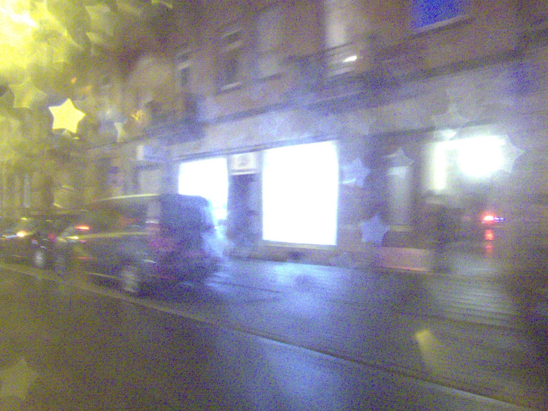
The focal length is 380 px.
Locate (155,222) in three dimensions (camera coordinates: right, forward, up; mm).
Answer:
(-2023, 6327, -284)

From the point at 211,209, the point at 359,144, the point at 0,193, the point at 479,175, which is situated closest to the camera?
the point at 211,209

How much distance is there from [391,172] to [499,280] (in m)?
2.97

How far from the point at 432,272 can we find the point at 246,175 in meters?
5.77

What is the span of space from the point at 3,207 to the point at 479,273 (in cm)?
2691

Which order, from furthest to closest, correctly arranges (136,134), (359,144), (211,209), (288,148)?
(136,134) > (288,148) > (359,144) > (211,209)

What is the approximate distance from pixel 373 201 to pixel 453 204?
64.1 inches

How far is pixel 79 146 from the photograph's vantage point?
16.5 meters

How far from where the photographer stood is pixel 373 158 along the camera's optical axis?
29.8ft

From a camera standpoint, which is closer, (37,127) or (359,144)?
(359,144)

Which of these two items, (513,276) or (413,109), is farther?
(413,109)

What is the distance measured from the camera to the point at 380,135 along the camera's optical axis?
8.97m

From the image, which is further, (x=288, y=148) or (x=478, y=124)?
(x=288, y=148)

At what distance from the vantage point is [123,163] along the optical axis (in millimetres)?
14880

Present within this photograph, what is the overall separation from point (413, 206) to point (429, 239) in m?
0.76

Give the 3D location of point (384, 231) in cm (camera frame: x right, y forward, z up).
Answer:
(252, 903, -57)

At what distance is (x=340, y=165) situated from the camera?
9309 mm

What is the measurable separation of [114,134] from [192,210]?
1060 cm

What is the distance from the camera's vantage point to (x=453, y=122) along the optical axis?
787 cm

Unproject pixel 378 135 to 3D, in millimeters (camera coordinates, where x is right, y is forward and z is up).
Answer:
(2365, 8961, 1560)

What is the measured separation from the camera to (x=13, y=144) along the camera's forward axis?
77.1 ft

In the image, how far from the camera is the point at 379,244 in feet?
29.9

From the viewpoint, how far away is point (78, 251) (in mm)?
7848
